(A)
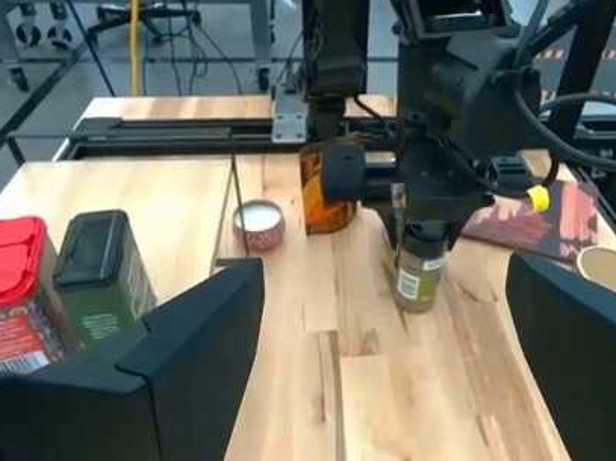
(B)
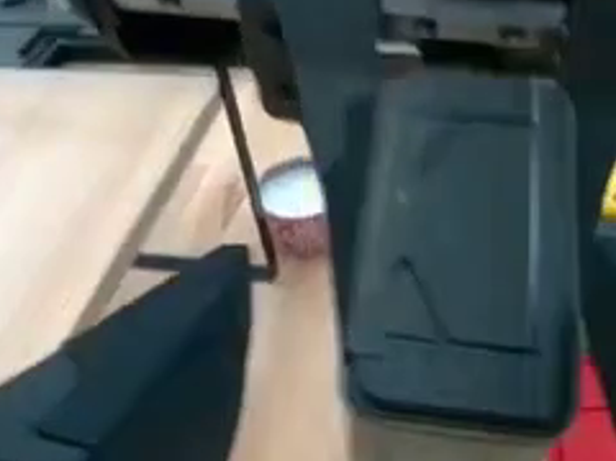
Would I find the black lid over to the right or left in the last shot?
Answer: right
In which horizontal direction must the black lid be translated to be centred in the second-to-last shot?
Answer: right
